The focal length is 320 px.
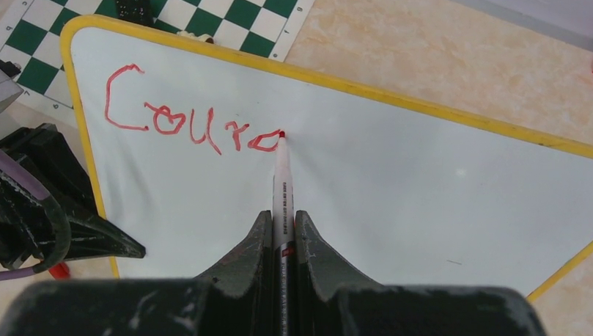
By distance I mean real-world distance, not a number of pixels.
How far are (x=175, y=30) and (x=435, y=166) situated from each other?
0.36 m

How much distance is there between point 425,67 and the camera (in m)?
0.42

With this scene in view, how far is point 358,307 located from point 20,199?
0.949ft

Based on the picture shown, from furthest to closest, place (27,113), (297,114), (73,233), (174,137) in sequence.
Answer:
(27,113), (73,233), (174,137), (297,114)

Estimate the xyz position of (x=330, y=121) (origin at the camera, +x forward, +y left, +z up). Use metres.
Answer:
(0.180, -0.019, 0.026)

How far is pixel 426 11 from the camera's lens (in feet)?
1.41

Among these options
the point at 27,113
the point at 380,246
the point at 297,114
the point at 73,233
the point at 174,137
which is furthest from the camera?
the point at 27,113

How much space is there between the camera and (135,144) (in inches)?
8.34

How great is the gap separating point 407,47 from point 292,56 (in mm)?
154

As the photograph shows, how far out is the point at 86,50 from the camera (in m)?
0.18

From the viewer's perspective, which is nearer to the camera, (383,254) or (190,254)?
(383,254)

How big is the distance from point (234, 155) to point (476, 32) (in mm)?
404

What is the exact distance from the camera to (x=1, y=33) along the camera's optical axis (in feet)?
1.27

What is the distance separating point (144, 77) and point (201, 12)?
271 mm

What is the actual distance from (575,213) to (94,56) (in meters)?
0.30

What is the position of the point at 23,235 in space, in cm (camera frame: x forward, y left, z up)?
(24.2, 21.3, -5.2)

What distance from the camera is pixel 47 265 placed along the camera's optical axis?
0.22 m

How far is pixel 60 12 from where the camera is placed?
0.40 m

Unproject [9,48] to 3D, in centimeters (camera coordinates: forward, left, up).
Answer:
(38.4, 35.0, 14.6)

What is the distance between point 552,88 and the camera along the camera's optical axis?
423 millimetres

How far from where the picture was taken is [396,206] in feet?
0.68

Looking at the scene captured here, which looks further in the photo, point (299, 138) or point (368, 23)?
point (368, 23)

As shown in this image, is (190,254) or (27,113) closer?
(190,254)
